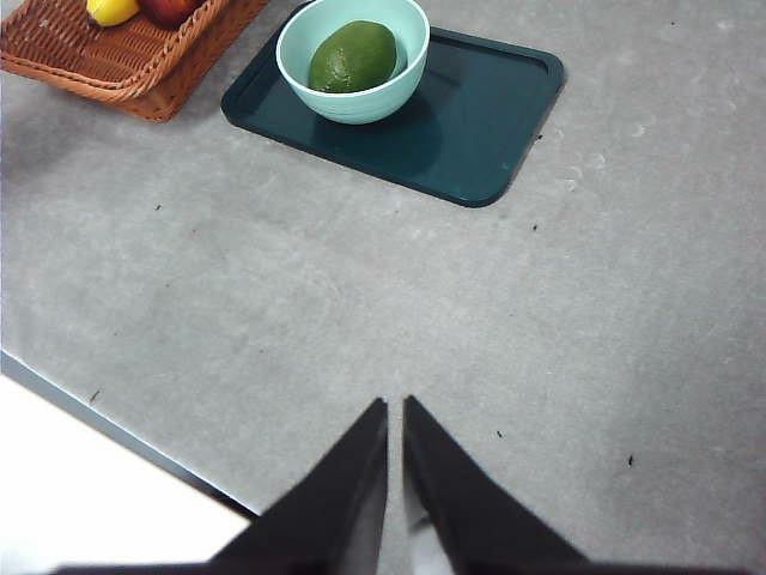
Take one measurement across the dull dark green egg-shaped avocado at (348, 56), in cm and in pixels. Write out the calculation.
Real span ≈ 6.5 cm
Edge pixels: (312, 56), (395, 56)
Apparent span = 395 − 312 = 83 px
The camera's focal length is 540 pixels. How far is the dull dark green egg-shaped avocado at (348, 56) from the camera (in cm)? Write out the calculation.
Distance from the camera = focal length × real span / apparent span = 540 × 6.5 / 83 = 42.3 cm
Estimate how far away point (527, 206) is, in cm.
39.9
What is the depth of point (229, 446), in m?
0.344
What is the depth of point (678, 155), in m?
0.403
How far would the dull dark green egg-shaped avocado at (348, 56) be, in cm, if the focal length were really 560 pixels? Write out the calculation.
Distance from the camera = focal length × real span / apparent span = 560 × 6.5 / 83 = 43.9 cm
